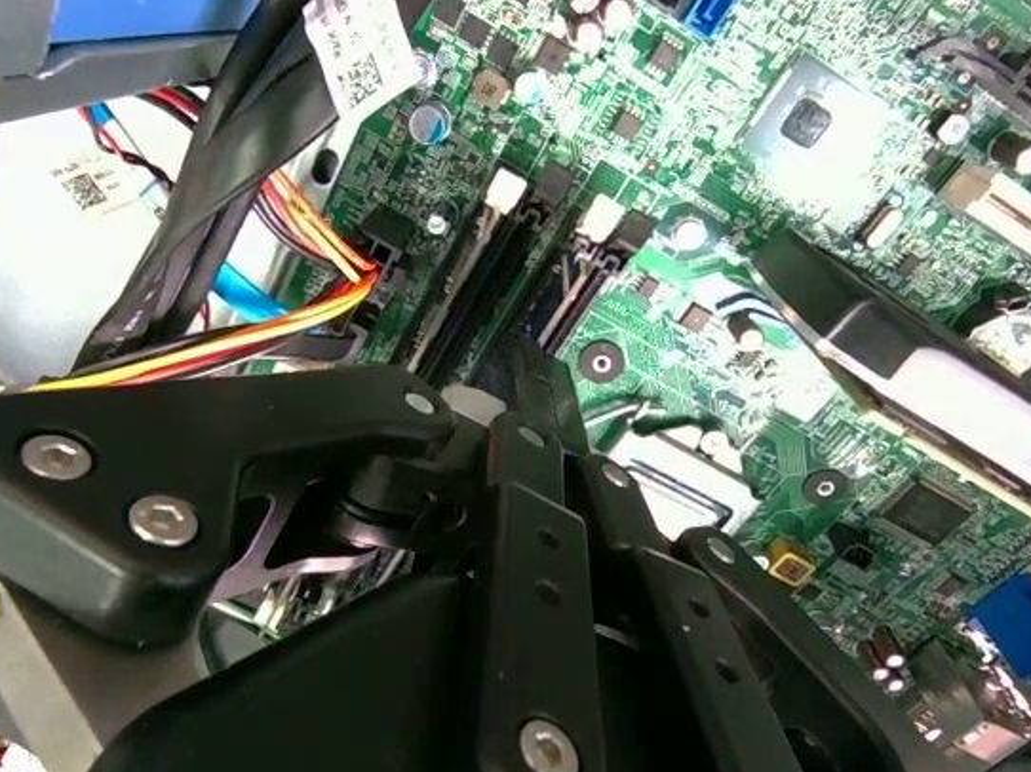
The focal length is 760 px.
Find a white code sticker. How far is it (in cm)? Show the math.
Pixel: (350, 21)
Edges: (320, 62), (405, 28)
Apparent span = sqrt((405 - 320)^2 + (62 - 28)^2) = 92 px
Actual span: about 1.3 cm
Depth = focal length * actual span / apparent span = 760 * 1.3 / 92 = 10.7 cm
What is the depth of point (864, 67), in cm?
15.9
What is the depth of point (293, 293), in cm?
19.6
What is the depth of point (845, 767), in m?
0.09
